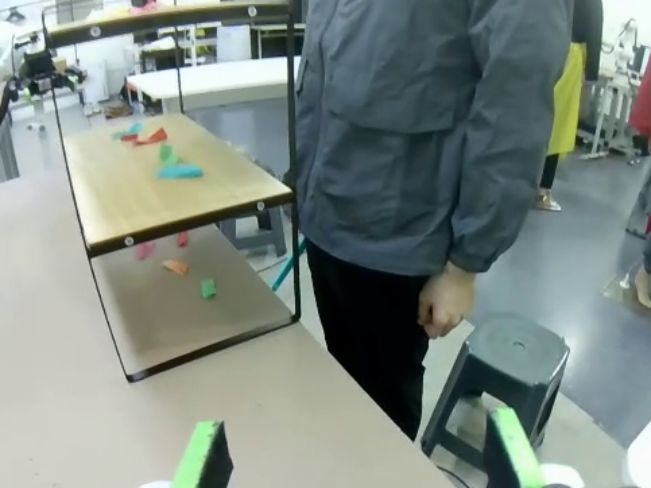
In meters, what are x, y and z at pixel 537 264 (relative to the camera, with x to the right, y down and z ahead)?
(1.094, 0.093, 2.354)

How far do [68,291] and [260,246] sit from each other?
5.920ft

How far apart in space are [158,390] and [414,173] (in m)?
0.418

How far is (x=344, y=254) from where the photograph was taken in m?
0.725

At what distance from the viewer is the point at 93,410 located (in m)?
0.428

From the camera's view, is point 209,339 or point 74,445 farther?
point 209,339

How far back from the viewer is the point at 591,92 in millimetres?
4311

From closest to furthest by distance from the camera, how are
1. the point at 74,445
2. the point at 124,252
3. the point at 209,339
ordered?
the point at 74,445 → the point at 209,339 → the point at 124,252

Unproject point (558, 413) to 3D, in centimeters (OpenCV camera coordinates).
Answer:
(81.1, 57.3, 147.8)

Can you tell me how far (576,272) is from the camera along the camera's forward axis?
2.291 metres

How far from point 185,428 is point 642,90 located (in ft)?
7.359

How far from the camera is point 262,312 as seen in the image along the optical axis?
0.575m

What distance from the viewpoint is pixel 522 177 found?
1.911ft

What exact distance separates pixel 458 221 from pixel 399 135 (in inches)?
5.57

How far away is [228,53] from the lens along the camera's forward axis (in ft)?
17.152

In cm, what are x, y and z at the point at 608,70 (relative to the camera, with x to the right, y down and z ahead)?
(283.0, -182.2, 413.3)

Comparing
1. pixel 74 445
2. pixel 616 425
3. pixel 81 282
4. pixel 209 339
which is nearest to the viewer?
pixel 74 445

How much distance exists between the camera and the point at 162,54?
15.761 feet

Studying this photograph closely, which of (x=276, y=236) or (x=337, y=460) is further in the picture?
(x=276, y=236)

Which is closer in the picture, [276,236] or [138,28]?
[138,28]

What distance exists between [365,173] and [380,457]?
38.5 centimetres

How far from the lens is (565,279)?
7.310 ft

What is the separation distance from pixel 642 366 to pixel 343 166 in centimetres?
173.3
